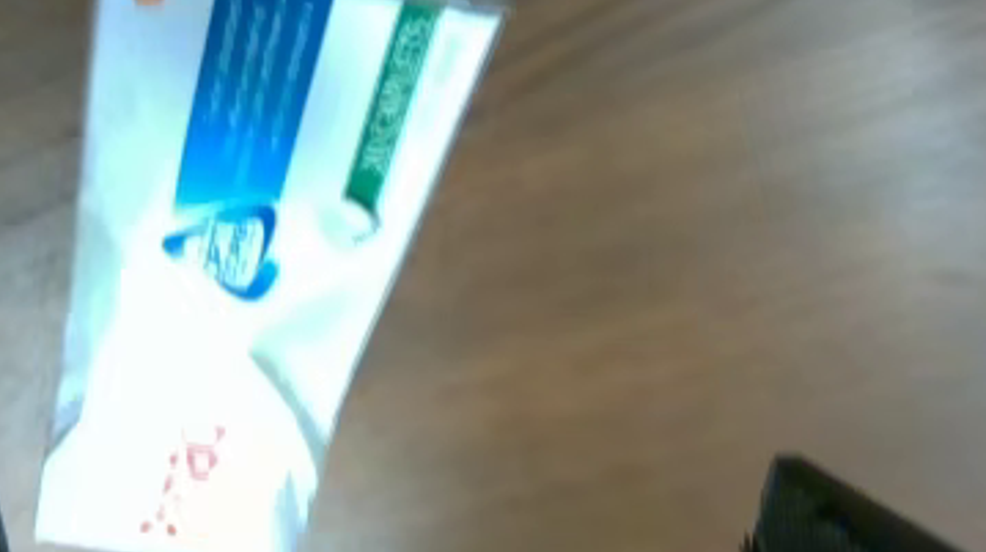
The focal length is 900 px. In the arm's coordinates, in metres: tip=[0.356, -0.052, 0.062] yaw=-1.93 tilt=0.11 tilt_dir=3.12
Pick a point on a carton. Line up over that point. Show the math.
Carton: pixel (262, 221)
Going straight down, the gripper lands at: (369, 254)
Gap right in the picture ≈ -0.016 m
Gap up in the picture ≈ 0.008 m
Picture right, in the arm's axes = (cos(yaw), sin(yaw)) = (cos(-1.93), sin(-1.93)) = (-0.352, -0.936)
Picture up, in the arm's axes = (-sin(yaw), cos(yaw)) = (0.936, -0.352)
Move = gap right × picture right + gap up × picture up = -0.016 × (-0.352, -0.936) + 0.008 × (0.936, -0.352) = (0.013, 0.012) m
Target = tip + move = (0.356, -0.052) + (0.013, 0.012) = (0.369, -0.040) m
Distance to move = √(0.013² + 0.012²) = 0.018 m
Lined up before moving (within 0.02 m)? 0.018 < 0.02, so yes
